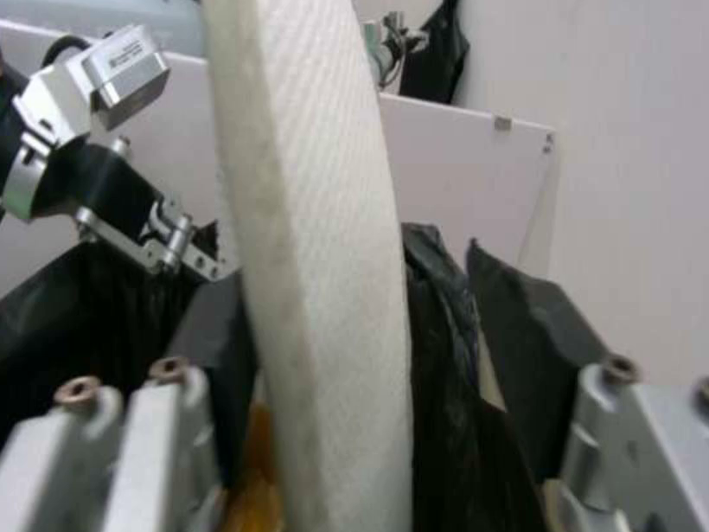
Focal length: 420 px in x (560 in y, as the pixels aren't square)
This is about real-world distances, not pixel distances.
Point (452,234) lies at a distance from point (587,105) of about 33.9 cm.
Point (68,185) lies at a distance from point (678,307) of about 88.3 cm.
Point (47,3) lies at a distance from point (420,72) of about 96.4 cm.
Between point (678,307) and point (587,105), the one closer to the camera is point (678,307).
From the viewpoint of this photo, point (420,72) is 132.3 cm away.
